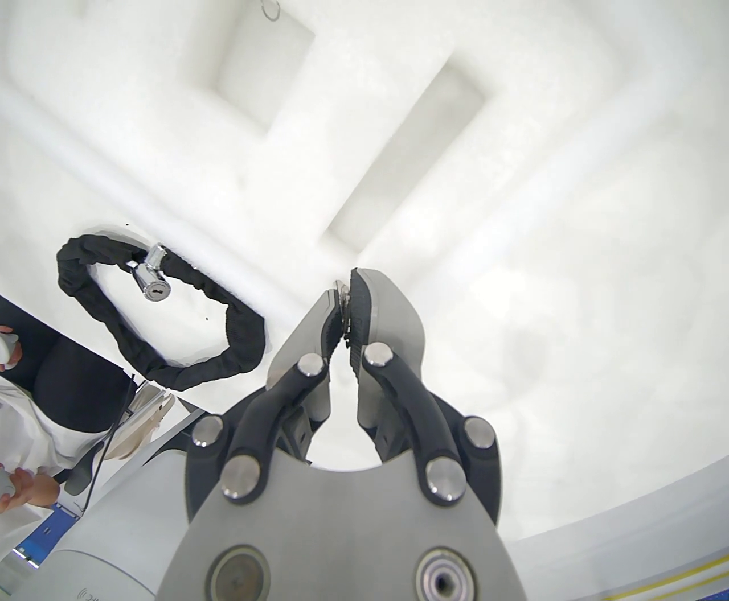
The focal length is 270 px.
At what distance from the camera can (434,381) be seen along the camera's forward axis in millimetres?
237

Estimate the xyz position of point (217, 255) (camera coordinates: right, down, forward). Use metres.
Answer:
(-0.102, -0.028, 0.204)

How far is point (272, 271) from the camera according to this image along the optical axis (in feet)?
0.684

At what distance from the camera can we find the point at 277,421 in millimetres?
69

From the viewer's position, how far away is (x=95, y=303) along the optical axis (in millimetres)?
274

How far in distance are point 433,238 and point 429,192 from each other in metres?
0.029

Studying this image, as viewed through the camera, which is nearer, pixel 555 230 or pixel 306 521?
pixel 306 521

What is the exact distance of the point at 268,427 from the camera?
67mm

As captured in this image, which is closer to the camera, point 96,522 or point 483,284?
point 483,284

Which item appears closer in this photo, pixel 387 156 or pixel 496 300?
pixel 387 156

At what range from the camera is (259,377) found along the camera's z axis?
0.291 meters

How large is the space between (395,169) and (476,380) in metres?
0.179

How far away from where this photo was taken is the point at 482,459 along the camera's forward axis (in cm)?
6.3

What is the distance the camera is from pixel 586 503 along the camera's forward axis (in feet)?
0.902

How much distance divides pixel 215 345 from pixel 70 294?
0.489ft

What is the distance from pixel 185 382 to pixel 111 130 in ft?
0.774

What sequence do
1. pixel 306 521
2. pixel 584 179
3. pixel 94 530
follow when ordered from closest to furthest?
pixel 306 521, pixel 584 179, pixel 94 530

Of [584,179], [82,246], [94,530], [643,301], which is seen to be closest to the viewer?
[584,179]

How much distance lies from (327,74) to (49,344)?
0.831 meters

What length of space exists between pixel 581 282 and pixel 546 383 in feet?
0.300

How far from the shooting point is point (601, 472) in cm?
24.4

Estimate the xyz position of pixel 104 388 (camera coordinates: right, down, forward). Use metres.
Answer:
(-0.594, 0.230, 0.629)

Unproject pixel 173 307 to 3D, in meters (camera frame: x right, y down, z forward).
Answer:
(-0.176, 0.015, 0.265)
